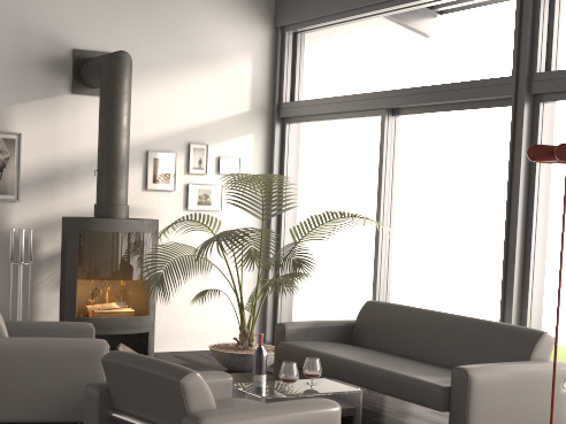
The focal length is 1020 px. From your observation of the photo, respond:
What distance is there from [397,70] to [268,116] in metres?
1.60

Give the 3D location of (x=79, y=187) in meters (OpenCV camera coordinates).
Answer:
(-1.77, -0.21, 8.81)

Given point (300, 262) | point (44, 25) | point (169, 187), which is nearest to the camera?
point (300, 262)

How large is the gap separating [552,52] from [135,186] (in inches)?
150

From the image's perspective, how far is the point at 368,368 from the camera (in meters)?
6.52

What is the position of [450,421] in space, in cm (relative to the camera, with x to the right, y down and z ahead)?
(96, 121, 593)

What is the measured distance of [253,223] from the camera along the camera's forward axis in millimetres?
9753

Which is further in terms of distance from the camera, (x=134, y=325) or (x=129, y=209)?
(x=129, y=209)

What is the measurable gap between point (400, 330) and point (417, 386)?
1.24 meters

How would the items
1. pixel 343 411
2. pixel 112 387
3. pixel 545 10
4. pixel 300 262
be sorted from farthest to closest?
1. pixel 300 262
2. pixel 545 10
3. pixel 343 411
4. pixel 112 387

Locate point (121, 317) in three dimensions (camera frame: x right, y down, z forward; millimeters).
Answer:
(-1327, 869, 8271)

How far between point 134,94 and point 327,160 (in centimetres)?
215

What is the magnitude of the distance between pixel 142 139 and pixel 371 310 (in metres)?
2.76

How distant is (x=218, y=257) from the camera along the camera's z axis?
9.56 meters

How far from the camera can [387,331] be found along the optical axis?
7.44 metres

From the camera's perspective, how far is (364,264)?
10.5 m

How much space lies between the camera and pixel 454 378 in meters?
5.91

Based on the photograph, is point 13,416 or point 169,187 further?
point 169,187

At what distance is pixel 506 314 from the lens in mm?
7121

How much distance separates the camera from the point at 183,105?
932 cm

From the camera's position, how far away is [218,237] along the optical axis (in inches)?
311

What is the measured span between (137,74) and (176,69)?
1.29 feet

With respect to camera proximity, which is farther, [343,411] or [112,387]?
[343,411]
